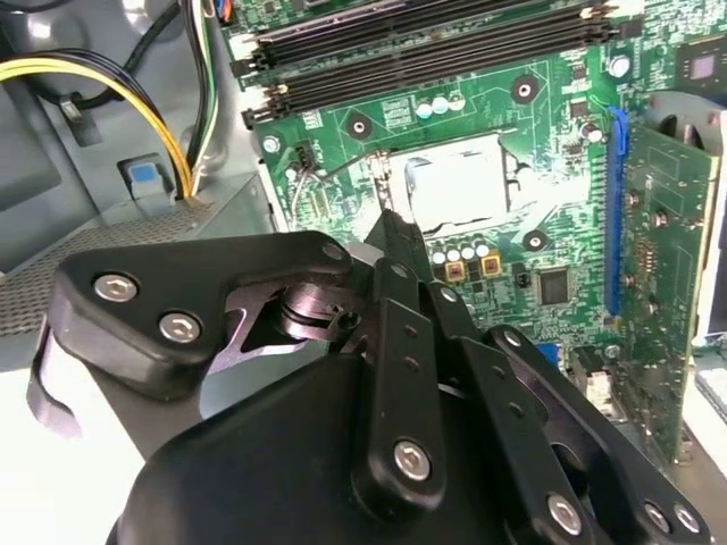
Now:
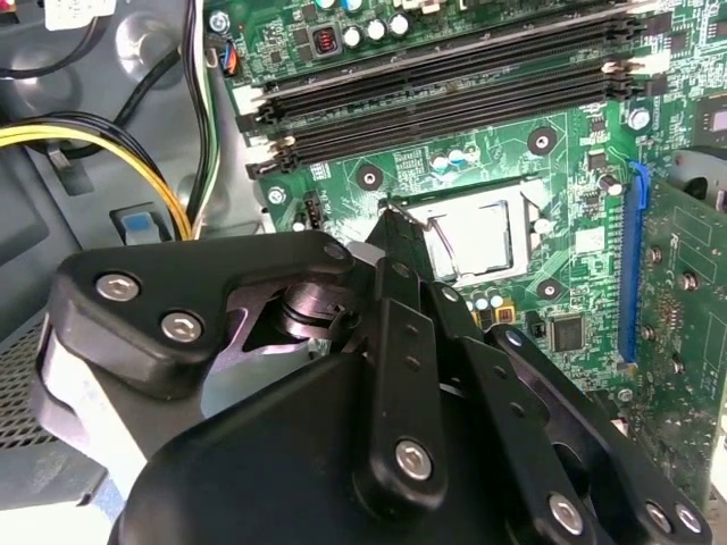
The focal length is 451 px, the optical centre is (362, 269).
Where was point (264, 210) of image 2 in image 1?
[260, 161]
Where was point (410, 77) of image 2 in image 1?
[395, 25]
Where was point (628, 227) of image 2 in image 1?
[611, 177]
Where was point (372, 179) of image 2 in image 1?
[361, 128]
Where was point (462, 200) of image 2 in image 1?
[447, 148]
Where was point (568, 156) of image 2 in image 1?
[550, 104]
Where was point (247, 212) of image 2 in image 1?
[244, 163]
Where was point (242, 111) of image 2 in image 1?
[236, 57]
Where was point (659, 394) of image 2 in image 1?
[639, 341]
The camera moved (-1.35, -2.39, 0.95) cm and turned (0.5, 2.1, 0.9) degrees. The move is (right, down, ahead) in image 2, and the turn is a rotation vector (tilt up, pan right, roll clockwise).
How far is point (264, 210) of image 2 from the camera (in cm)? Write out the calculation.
Match in image 1: (260, 161)
Lens distortion: small
With the camera's turn undone = (260, 161) rotated by (-0.5, -2.1, -0.9) degrees = (241, 166)
Parallax in y = 166 - 210 = -44 px
Pixels from centre = 166 - 269 = -103 px
Depth = (focal length · move down - pixels from centre · move ahead) / parallax = (451 · (-2.39) - (-103) · 0.95) / (-44) = (-1077.89 - (-97.85)) / (-44) = -980.04 / (-44) = 22.3 cm
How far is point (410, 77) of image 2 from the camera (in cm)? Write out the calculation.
Match in image 1: (395, 25)
Lens distortion: small
With the camera's turn undone = (395, 25) rotated by (-0.5, -2.1, -0.9) degrees = (375, 30)
Parallax in y = 30 - 77 = -47 px
Pixels from centre = 30 - 269 = -239 px
Depth = (focal length · move down - pixels from centre · move ahead) / parallax = (451 · (-2.39) - (-239) · 0.95) / (-47) = (-1077.89 - (-227.05)) / (-47) = -850.84 / (-47) = 18.1 cm
